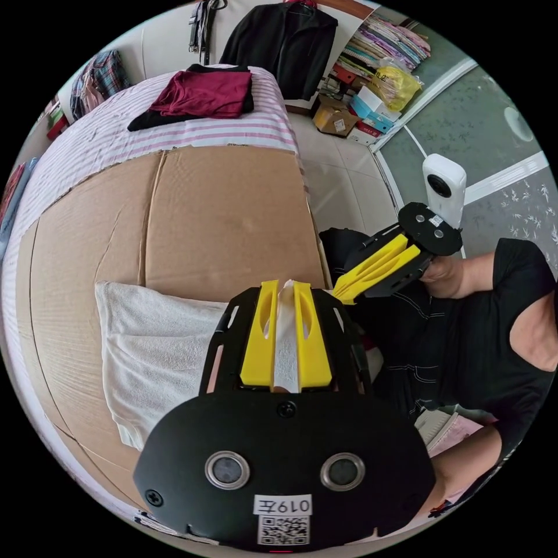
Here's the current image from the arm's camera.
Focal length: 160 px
depth from camera for the point at (348, 161)
Measure in inches. Approx. 57.9 inches.
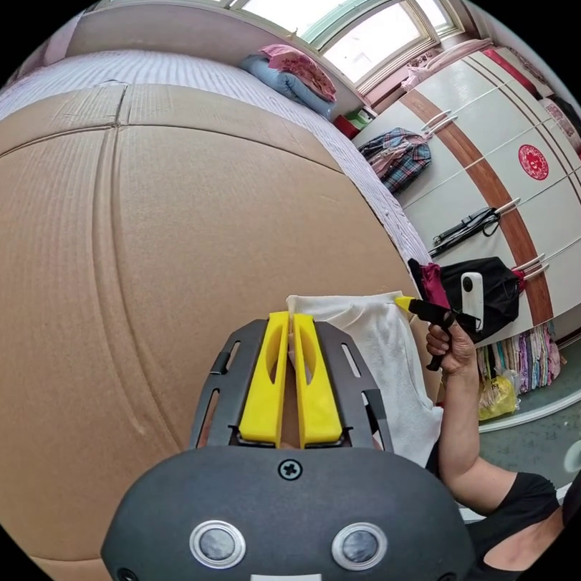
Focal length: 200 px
depth from camera for the point at (188, 195)
Measure in inches. Approx. 10.8 inches.
